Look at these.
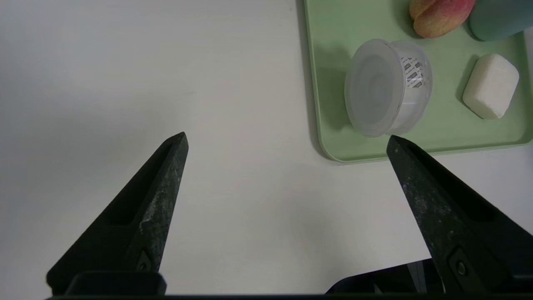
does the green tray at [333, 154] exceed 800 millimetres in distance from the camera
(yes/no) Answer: No.
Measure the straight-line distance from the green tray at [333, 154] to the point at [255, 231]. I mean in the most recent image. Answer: 133 millimetres.
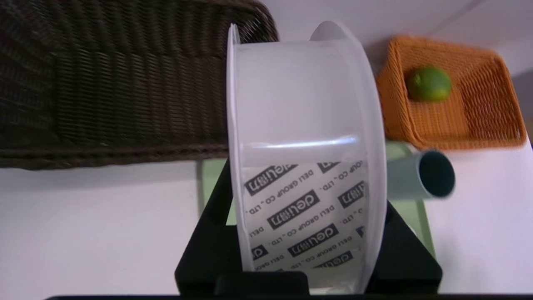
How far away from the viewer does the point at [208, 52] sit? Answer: 392 millimetres.
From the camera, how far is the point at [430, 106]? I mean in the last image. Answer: 552 millimetres.
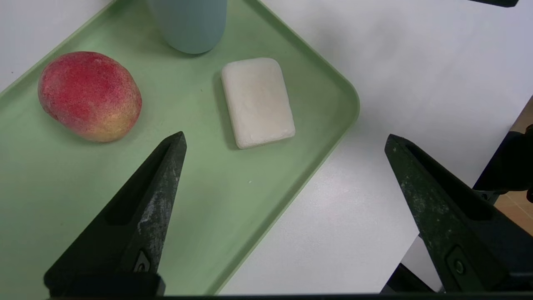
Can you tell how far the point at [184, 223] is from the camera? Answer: 262 millimetres.
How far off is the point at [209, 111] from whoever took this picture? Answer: 280 millimetres.
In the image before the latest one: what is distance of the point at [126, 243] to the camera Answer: 323 millimetres.
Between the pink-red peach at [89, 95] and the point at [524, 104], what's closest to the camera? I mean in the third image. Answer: The pink-red peach at [89, 95].
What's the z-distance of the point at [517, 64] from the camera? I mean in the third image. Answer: 352 millimetres.
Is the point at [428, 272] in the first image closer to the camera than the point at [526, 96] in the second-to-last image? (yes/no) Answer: Yes.
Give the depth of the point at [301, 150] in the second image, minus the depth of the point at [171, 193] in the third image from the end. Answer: -31 millimetres.
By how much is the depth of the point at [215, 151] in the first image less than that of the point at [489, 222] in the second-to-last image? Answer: 241 millimetres.
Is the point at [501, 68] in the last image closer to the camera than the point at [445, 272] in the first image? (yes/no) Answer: No.
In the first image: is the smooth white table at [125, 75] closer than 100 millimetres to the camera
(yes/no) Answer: No.
